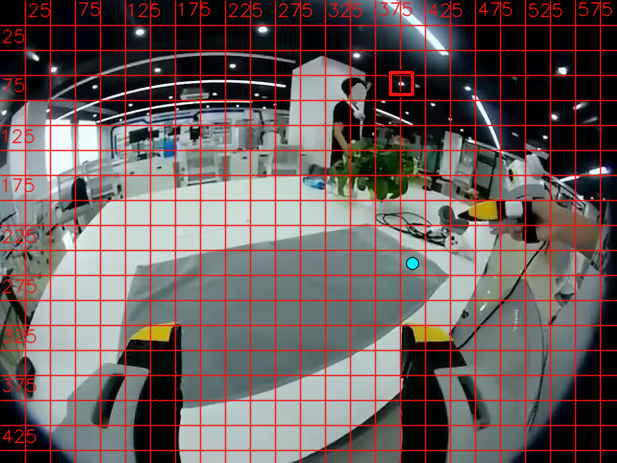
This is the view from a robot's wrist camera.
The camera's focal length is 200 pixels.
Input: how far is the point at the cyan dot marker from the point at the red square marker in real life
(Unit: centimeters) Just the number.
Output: 466
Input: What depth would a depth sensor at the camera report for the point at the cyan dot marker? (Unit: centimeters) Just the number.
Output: 48
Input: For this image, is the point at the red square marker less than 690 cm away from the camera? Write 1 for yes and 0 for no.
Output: 1
